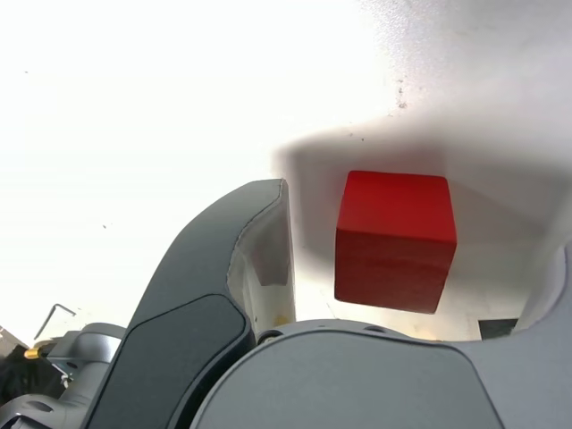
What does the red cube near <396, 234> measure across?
Somewhere near 3.9 cm.

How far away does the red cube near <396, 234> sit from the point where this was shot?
The depth is 11.8 cm.

